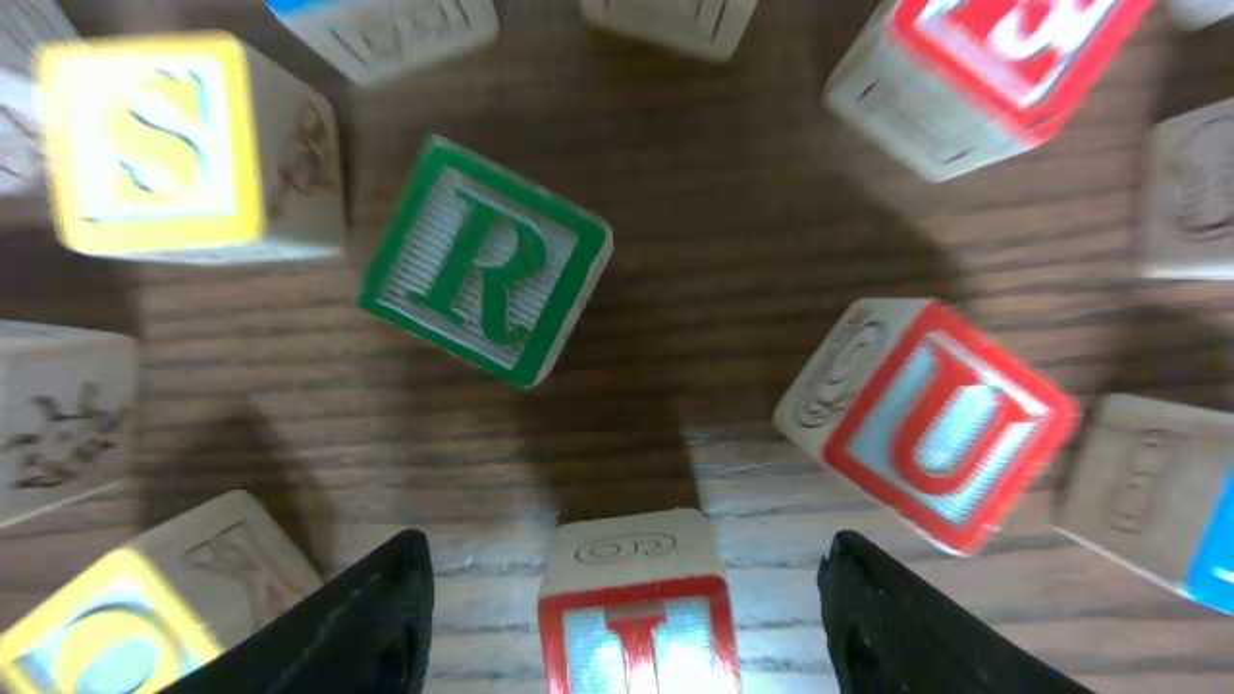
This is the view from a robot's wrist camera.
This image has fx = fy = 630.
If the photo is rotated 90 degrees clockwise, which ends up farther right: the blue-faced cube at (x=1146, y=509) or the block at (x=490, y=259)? the block
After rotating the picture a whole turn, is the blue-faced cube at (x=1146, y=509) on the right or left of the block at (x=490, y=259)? right
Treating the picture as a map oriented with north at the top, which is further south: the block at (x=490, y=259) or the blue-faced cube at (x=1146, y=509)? the blue-faced cube
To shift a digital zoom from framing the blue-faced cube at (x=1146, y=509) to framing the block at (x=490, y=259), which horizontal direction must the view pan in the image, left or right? left
